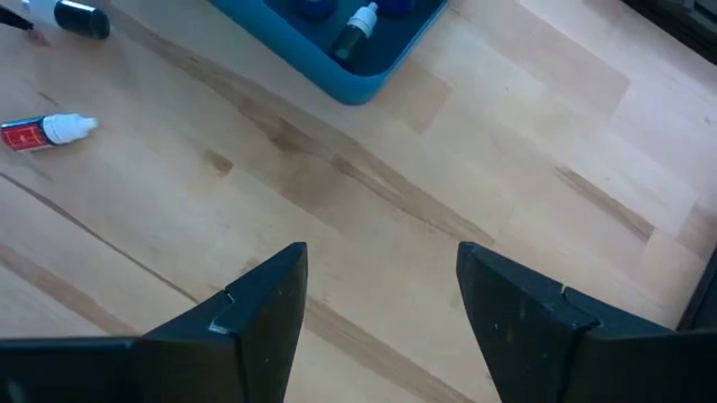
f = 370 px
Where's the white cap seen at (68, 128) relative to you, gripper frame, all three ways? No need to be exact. 19 cm to the left / 2 cm up / 13 cm forward.
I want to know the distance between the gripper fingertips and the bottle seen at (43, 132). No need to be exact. 23 cm.
